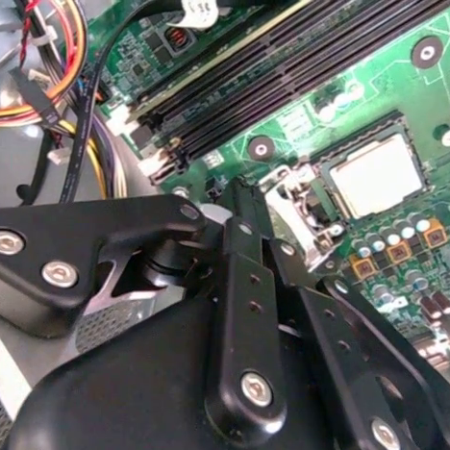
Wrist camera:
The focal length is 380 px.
Side to side, the width of the cpu near [376, 179] is about 1.3 in.
The scene depth at the green motherboard near [443, 106] is 6.3 in.
